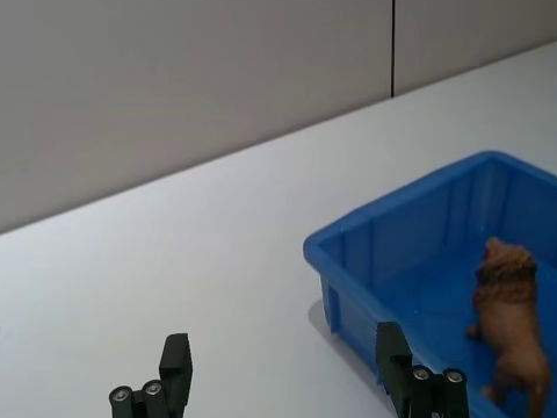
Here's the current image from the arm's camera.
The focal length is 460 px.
The brown shaggy doll seen at x=511, y=318 and the blue box seen at x=396, y=254: which is further from the camera?
(A) the blue box (B) the brown shaggy doll
-> (A)
Give me the range from the camera to the point at x=470, y=318.
(A) 3 in (B) 5 in (C) 12 in (D) 8 in
-> (C)
Estimate how far from the lens the point at x=513, y=375 is.
(A) 18 in (B) 9 in
-> (B)
Estimate the distance between the camera and the point at x=244, y=288.
(A) 14 in (B) 7 in
-> (A)
What's the depth to the point at x=250, y=290?
(A) 10 in (B) 14 in
-> (B)
Depth ordering question: the point at x=463, y=40 in front of the point at x=309, y=132 relative to the camera?
(A) No (B) Yes
-> (A)
How far back from the lens is the point at x=436, y=179?
(A) 18 in (B) 27 in (C) 39 in (D) 13 in
-> (D)
